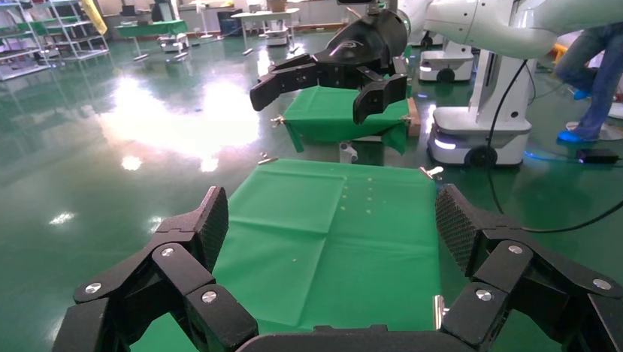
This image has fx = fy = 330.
What depth does the camera see the spot at pixel <146, 232> at in feet? Round it.
Answer: 6
Estimate how far from the lens the spot at pixel <507, 201> is. Report lengths in feet. Round it.
Answer: 6
In terms of depth, which comes first from the camera: the bare cloth near <291, 250> or the spot at pixel <161, 298>?
Answer: spot at pixel <161, 298>
